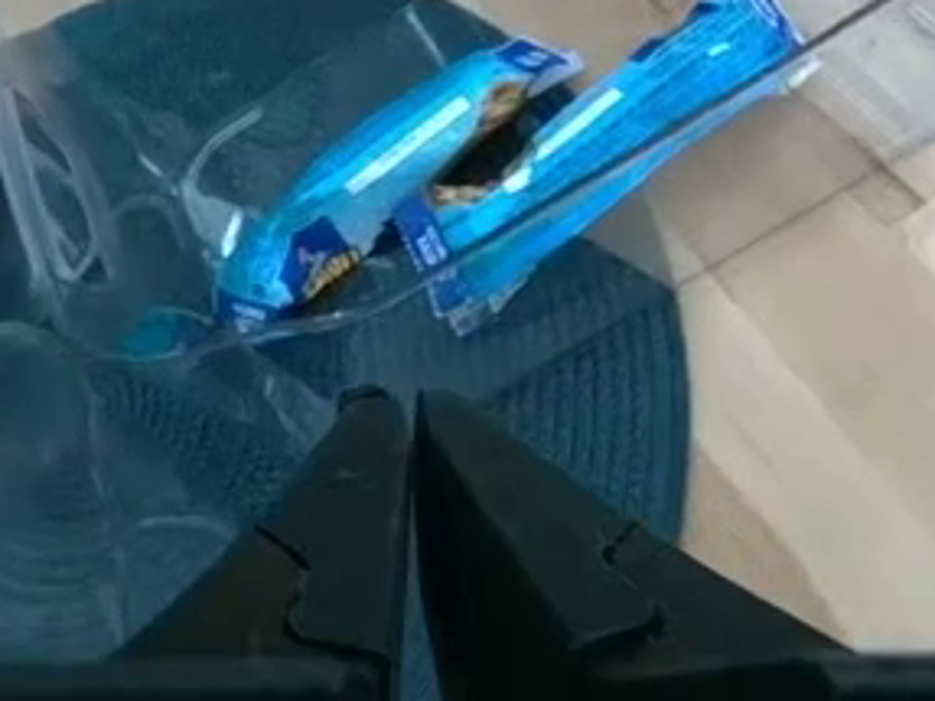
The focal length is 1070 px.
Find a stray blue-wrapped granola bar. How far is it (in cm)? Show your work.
Location: (698, 73)
Endpoints: (431, 269), (787, 16)
Apparent size = √((787 − 431)² + (269 − 16)²) = 437 px
True size ≈ 12.8 cm
Depth = focal length × true size / apparent size = 1070 × 12.8 / 437 = 31.3 cm
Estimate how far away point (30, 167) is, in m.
0.27
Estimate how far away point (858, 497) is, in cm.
25.5
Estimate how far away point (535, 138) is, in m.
0.30
